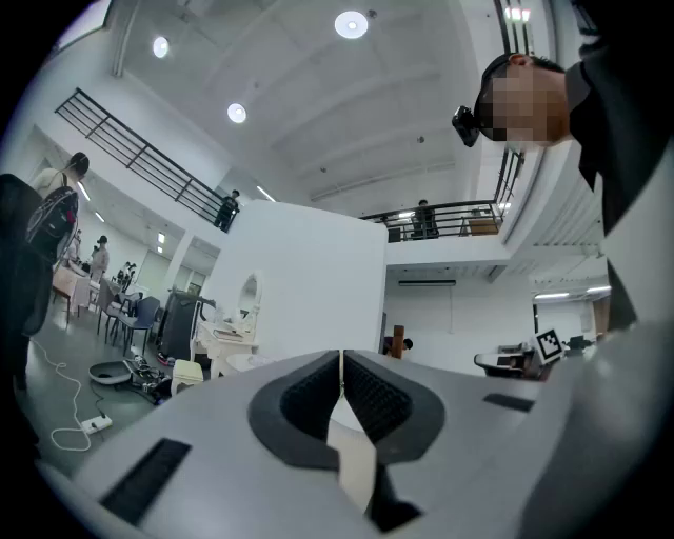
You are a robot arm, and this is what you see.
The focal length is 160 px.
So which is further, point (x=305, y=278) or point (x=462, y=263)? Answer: point (x=462, y=263)
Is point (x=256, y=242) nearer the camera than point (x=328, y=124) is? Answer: yep
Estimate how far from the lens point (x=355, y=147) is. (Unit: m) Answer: 4.15 metres
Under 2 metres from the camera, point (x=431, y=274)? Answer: nope
